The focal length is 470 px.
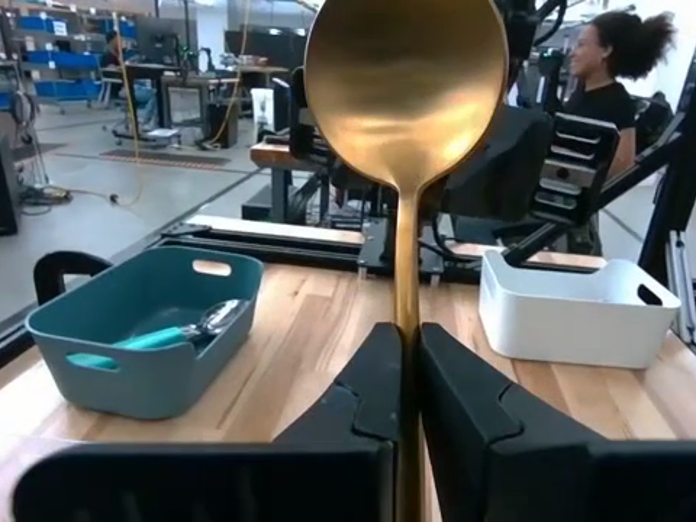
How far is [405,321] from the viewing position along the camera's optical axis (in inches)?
4.02

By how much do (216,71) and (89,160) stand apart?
162.0cm

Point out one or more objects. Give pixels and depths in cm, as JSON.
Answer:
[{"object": "gold spoon", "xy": [406, 87], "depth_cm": 12.3}]

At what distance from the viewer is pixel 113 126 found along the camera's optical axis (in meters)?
5.614

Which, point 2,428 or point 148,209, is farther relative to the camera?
point 148,209

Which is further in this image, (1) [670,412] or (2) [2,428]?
(1) [670,412]

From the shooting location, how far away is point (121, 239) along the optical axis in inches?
120.66

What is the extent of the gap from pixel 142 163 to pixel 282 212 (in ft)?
12.061

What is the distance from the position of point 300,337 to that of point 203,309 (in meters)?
0.122

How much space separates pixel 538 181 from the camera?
24.6 cm

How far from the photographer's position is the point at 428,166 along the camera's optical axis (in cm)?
11.6

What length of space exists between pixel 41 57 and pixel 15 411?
590.1 cm

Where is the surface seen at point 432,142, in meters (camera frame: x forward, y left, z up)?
(0.118, -0.021, 0.030)

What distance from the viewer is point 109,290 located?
48.7 cm

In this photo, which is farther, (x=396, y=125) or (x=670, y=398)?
(x=670, y=398)

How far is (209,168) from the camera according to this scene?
4.863 metres

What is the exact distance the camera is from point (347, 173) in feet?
0.739

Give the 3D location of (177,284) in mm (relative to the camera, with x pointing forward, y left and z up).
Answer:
(559, 199, -28)
